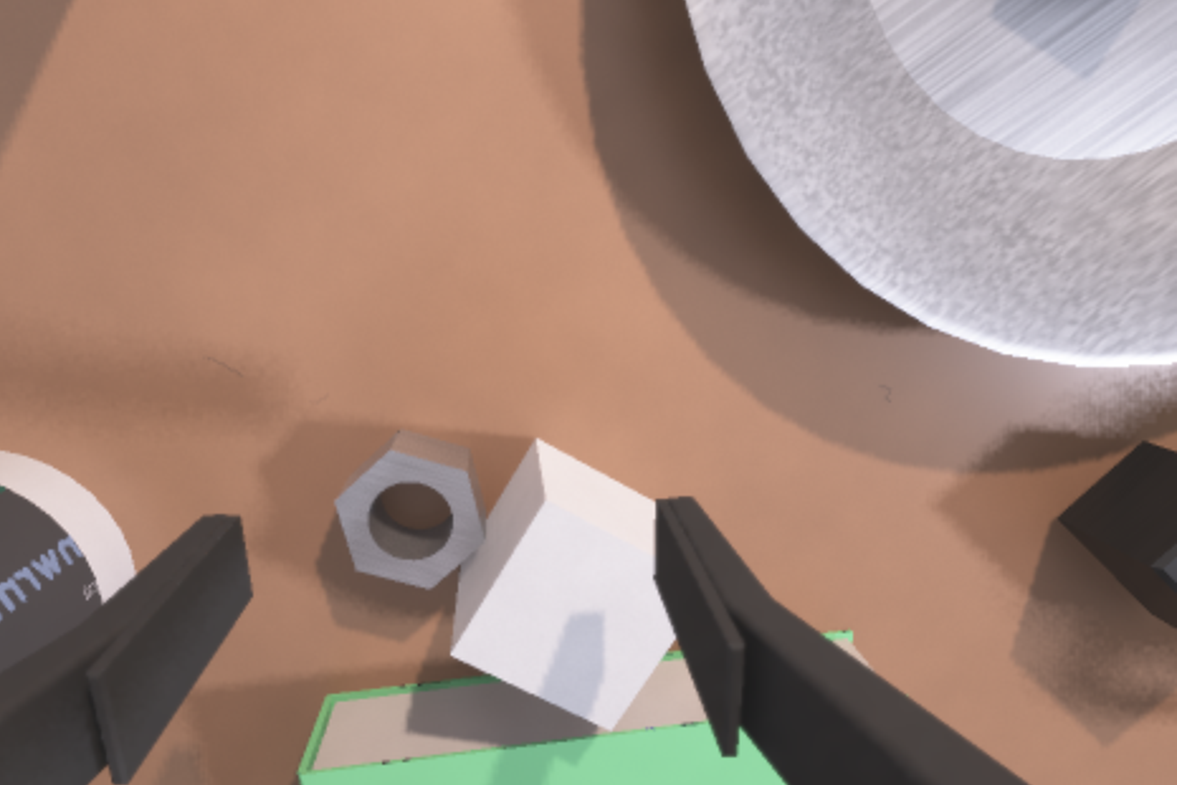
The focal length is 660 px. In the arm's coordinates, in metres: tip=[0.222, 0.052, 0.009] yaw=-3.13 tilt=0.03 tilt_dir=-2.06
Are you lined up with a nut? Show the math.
Nut: at (403, 543)
Spot straight below the gripper: (469, 436)
Offset right in the picture ~ -0.017 m
Offset up in the picture ~ -0.025 m
Picture right, in the arm's axes = (cos(yaw), sin(yaw)) = (cos(-3.13), sin(-3.13)) = (-1.000, -0.012)
Picture up, in the arm's axes = (-sin(yaw), cos(yaw)) = (0.012, -1.000)
Move = offset right * picture right + offset up * picture up = -0.017 * (-1.000, -0.012) + (-0.025) * (0.012, -1.000) = (0.017, 0.025) m
Target = tip + move = (0.222, 0.052) + (0.017, 0.025) = (0.239, 0.077) m
Distance to move = sqrt(0.017**2 + 0.025**2) = 0.030 m
Lined up (within 0.02 m)? 0.030 >= 0.02, so no
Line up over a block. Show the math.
Block: at (565, 588)
Spot straight below the gripper: (469, 436)
Offset right in the picture ~ 0.021 m
Offset up in the picture ~ -0.021 m
Picture right, in the arm's axes = (cos(yaw), sin(yaw)) = (cos(-3.13), sin(-3.13)) = (-1.000, -0.012)
Picture up, in the arm's axes = (-sin(yaw), cos(yaw)) = (0.012, -1.000)
Move = offset right * picture right + offset up * picture up = 0.021 * (-1.000, -0.012) + (-0.021) * (0.012, -1.000) = (-0.021, 0.021) m
Target = tip + move = (0.222, 0.052) + (-0.021, 0.021) = (0.201, 0.073) m
Distance to move = sqrt((-0.021)**2 + 0.021**2) = 0.030 m
Lined up before moving (within 0.02 m)? 0.030 >= 0.02, so no
